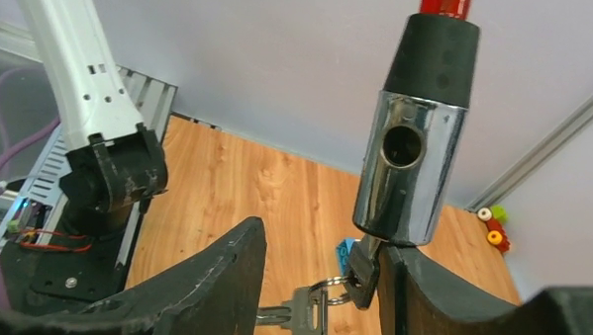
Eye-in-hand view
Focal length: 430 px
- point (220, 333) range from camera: 9.3 cm
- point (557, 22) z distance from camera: 67.2 cm
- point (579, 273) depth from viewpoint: 72.1 cm
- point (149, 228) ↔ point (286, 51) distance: 35.3 cm
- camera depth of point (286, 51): 70.7 cm
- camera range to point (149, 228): 55.2 cm
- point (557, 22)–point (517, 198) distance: 39.1 cm
